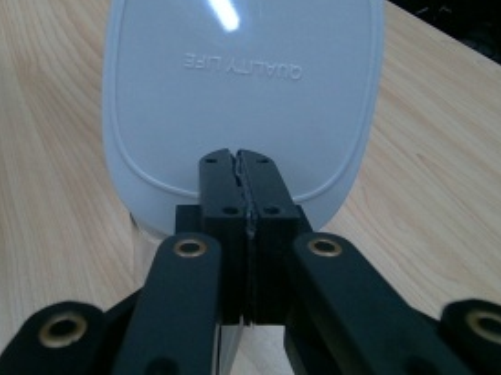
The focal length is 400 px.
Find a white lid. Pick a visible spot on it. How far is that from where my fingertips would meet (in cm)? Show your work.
Where the fingertips would meet: pixel (231, 178), depth: about 11.2 cm
White lid: pixel (242, 55), depth: about 11.5 cm
Forward = object depth - fingertip depth = 11.5 - 11.2 = 0.3 cm
Right of the fingertips: about 0.3 cm
Down from the fingertips: about -3.5 cm
Distance = sqrt(forward^2 + right^2 + down^2) = sqrt(0.3^2 + 0.3^2 + (-3.5)^2) = 3.5 cm
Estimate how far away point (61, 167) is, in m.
0.266
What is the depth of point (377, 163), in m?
0.289
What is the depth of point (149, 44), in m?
0.113
